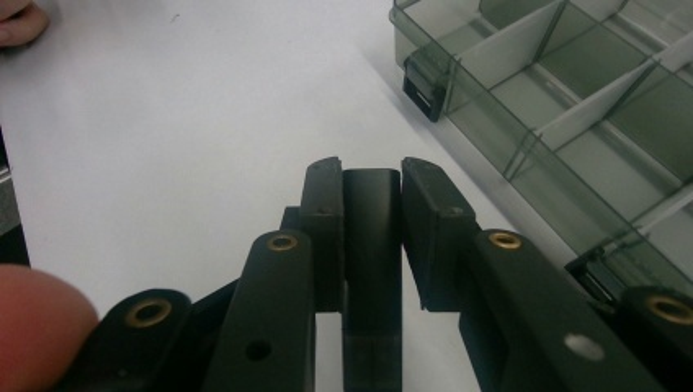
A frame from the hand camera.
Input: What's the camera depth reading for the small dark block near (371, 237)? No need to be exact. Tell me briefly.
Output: Estimated at 93mm.
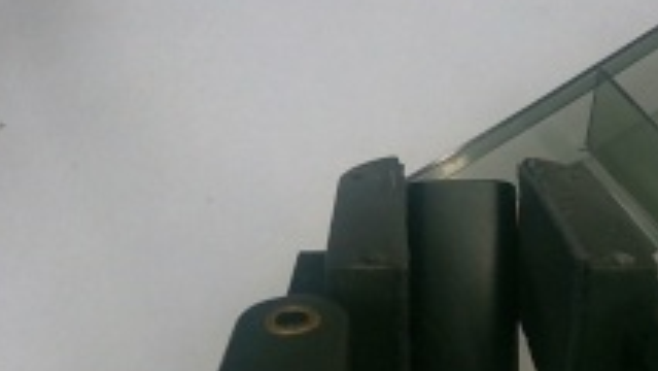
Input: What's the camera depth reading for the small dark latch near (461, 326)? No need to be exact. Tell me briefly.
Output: Estimated at 90mm.
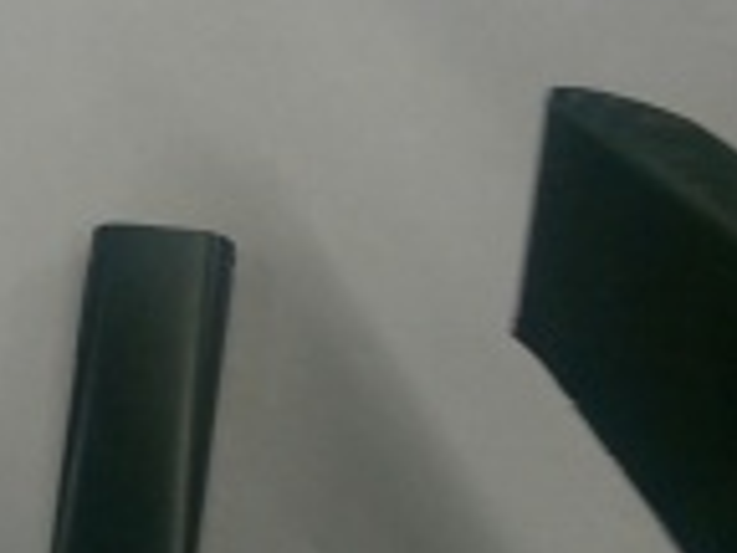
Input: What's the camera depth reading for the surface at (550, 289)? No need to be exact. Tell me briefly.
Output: Estimated at 104mm.
